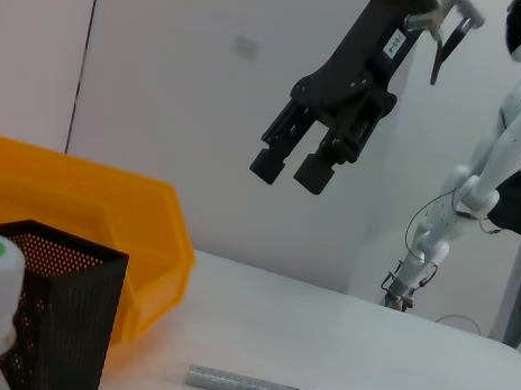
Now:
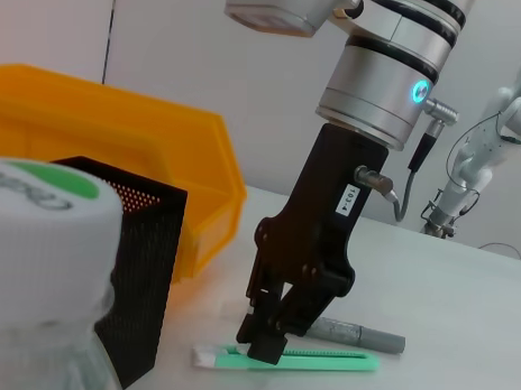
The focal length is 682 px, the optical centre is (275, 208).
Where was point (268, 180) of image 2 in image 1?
[223, 248]
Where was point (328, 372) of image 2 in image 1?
out of view
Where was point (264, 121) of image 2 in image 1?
[221, 191]
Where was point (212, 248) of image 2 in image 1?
[157, 311]
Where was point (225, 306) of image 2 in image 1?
[167, 367]
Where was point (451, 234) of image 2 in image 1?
[411, 305]
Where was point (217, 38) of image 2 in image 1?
[178, 112]
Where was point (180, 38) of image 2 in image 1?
[143, 110]
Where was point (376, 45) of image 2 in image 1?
moved
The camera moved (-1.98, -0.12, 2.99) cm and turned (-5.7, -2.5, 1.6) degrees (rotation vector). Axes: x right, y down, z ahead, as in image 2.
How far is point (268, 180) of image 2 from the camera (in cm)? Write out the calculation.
Match in image 1: (223, 248)
Lens distortion: small
Without the rotation = (223, 248) rotated by (5.7, 2.5, -1.6) degrees = (253, 181)
Parallax in x = 253 − 268 = -15 px
Pixels from centre = 253 − 275 = -22 px
Depth = (focal length × move right − pixels from centre × move ahead) / parallax = (682 × (-1.98) − (-22) × 2.99) / (-15) = (-1350.36 − (-65.78)) / (-15) = -1284.58 / (-15) = 85.6 cm
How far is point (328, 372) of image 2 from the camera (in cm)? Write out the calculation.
Match in image 1: out of view, so can't triangulate
Estimated depth ≈ 43.3 cm
